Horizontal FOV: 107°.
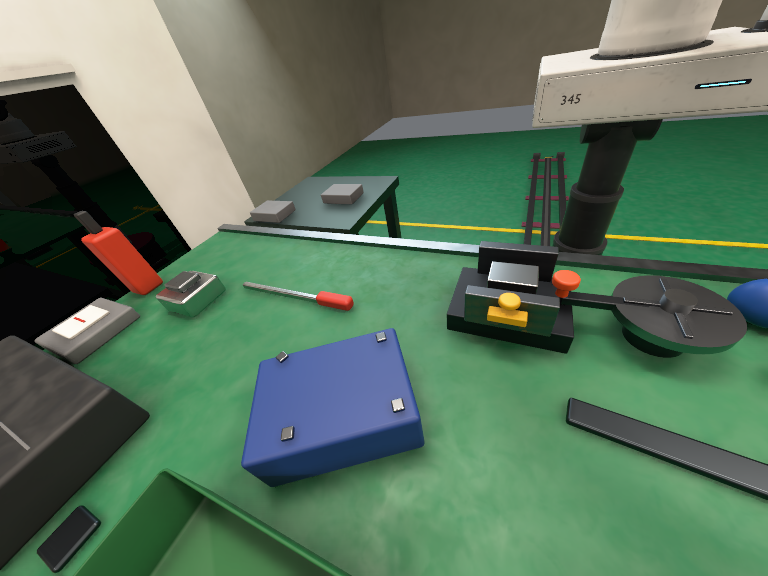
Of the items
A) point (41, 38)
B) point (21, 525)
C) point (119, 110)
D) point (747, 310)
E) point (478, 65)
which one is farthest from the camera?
point (478, 65)

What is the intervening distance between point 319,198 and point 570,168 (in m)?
2.514

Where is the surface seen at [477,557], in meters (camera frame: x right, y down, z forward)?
(0.091, 0.263, 0.277)

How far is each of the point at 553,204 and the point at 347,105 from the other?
138.07 inches

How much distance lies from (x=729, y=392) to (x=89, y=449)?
0.832 meters

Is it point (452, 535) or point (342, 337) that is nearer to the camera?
point (452, 535)

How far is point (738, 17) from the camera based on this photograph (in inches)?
136.78

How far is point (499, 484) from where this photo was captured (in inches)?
12.50

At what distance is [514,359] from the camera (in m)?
0.429

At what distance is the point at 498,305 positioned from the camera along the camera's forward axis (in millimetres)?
401

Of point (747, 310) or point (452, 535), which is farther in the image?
point (747, 310)

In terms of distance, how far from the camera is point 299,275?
0.689 metres

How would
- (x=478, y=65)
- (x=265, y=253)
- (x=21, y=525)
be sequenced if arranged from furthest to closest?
1. (x=478, y=65)
2. (x=265, y=253)
3. (x=21, y=525)

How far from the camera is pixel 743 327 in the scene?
342 mm

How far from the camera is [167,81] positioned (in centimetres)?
118.7

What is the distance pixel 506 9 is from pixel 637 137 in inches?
208.06

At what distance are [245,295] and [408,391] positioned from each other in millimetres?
494

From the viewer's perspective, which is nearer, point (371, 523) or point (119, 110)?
point (371, 523)

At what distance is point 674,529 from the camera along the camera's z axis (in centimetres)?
27.0

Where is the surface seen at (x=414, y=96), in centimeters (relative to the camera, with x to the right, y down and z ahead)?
(57.8, -362.9, 538.6)

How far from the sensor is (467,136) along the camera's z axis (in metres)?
4.027

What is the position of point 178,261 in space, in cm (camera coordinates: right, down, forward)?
(-61.2, -7.9, 84.6)

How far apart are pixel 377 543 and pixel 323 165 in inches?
169.75
